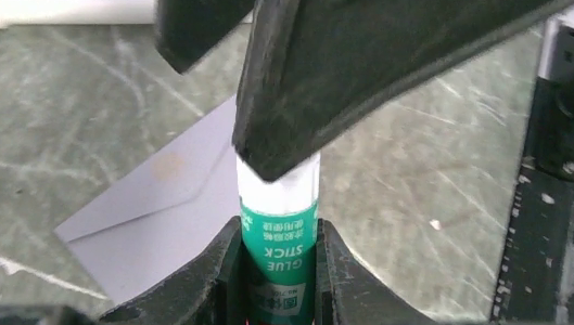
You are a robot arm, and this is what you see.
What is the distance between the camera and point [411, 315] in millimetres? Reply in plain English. The depth is 75mm.
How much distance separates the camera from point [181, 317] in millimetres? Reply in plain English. The camera is 74mm from point [181, 317].
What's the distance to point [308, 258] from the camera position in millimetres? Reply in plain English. It's about 118mm away.
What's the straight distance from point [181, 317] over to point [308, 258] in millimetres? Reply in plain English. Approximately 50mm.
